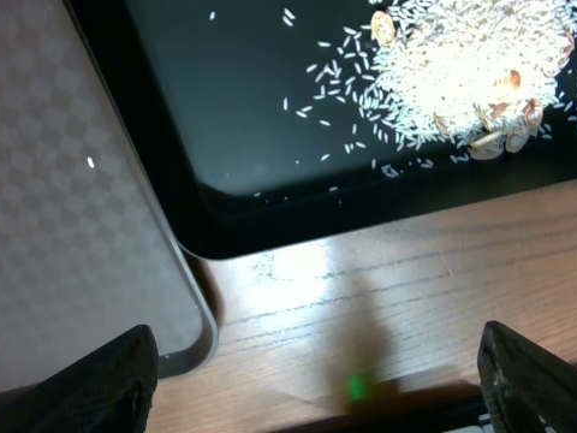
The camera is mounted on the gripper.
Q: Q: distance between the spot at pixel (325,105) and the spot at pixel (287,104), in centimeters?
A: roughly 2.2 centimeters
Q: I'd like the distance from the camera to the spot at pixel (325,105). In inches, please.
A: roughly 9.1 inches
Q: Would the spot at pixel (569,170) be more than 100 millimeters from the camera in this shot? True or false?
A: true
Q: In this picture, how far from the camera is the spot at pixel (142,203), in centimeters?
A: roughly 26.5 centimeters
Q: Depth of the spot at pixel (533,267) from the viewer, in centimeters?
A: roughly 27.6 centimeters
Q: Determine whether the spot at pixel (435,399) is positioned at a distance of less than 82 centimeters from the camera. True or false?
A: true
